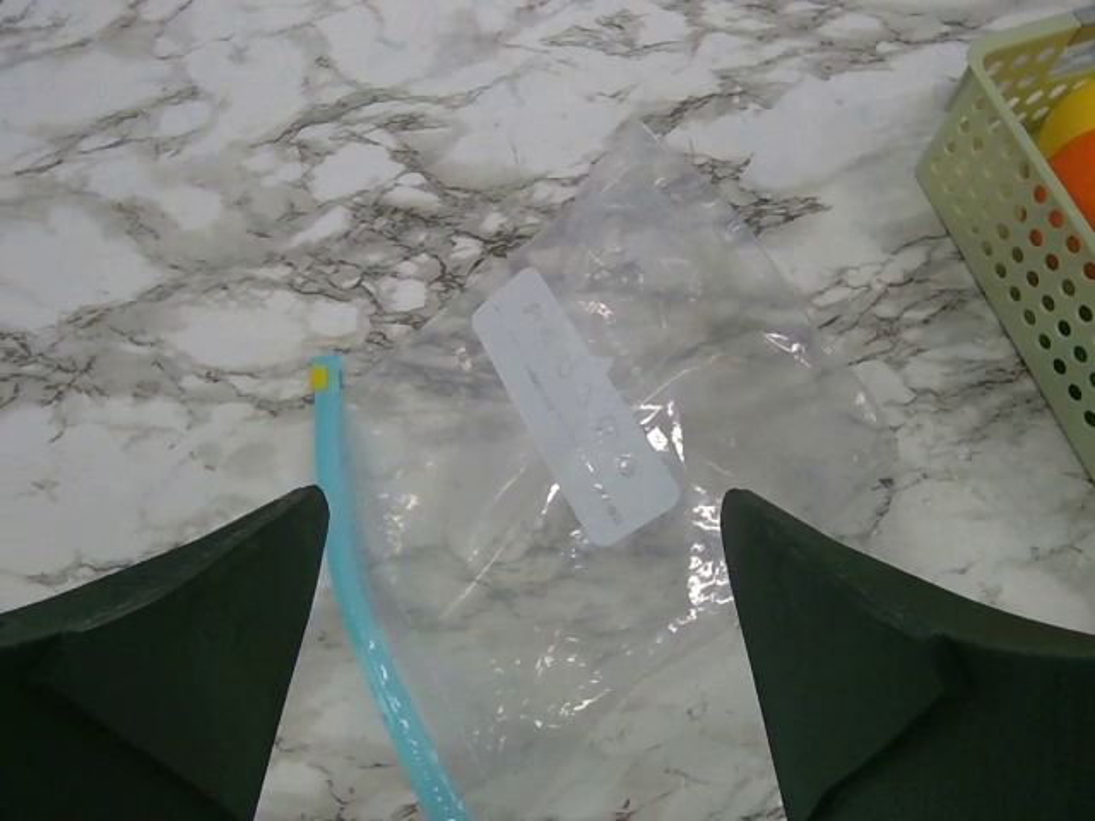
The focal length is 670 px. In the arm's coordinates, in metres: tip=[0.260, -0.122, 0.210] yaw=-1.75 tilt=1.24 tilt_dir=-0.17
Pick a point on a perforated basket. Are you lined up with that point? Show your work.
Perforated basket: pixel (1023, 238)
Where the gripper would land, going straight down: (544, 598)
Gap right in the image ≈ 0.244 m
Gap up in the image ≈ 0.171 m
Image right, in the arm's axes = (cos(yaw), sin(yaw)) = (cos(-1.75), sin(-1.75)) = (-0.178, -0.984)
Image up, in the arm's axes = (-sin(yaw), cos(yaw)) = (0.984, -0.178)
Move = gap right × image right + gap up × image up = 0.244 × (-0.178, -0.984) + 0.171 × (0.984, -0.178) = (0.125, -0.271) m
Goal = tip + move = (0.260, -0.122) + (0.125, -0.271) = (0.385, -0.393) m
Length of the move = √(0.125² + (-0.271)²) = 0.298 m
Lined up (within 0.02 m)? 0.298 ≥ 0.02, so no
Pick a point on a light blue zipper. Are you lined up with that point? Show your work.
Light blue zipper: pixel (373, 662)
Where the gripper would land, going straight down: (544, 598)
Gap right in the image ≈ -0.066 m
Gap up in the image ≈ -0.031 m
Image right, in the arm's axes = (cos(yaw), sin(yaw)) = (cos(-1.75), sin(-1.75)) = (-0.178, -0.984)
Image up, in the arm's axes = (-sin(yaw), cos(yaw)) = (0.984, -0.178)
Move = gap right × image right + gap up × image up = -0.066 × (-0.178, -0.984) + (-0.031) × (0.984, -0.178) = (-0.019, 0.070) m
Goal = tip + move = (0.260, -0.122) + (-0.019, 0.070) = (0.241, -0.052) m
Length of the move = √((-0.019)² + 0.070²) = 0.073 m
Lined up (within 0.02 m)? 0.073 ≥ 0.02, so no
